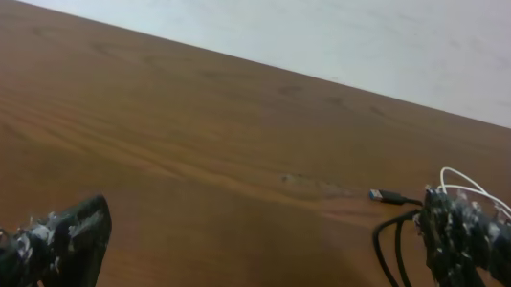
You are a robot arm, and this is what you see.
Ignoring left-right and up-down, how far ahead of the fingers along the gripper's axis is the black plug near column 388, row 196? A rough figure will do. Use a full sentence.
In the gripper's forward direction, the gap from the tips to the black plug near column 388, row 196 measures 9 in.
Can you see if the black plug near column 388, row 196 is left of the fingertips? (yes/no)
no
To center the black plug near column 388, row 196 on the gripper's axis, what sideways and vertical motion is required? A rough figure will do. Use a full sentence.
The sideways and vertical offset from the gripper's axis to the black plug near column 388, row 196 is 6 in to the right and 7 in down.
